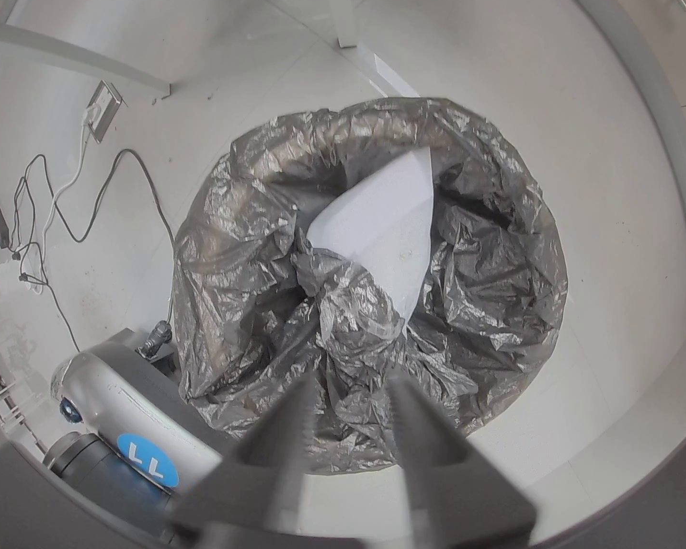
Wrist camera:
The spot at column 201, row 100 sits 318 mm from the camera.
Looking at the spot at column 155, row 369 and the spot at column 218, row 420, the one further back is the spot at column 155, row 369.
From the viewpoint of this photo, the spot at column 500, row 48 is 247 mm away.
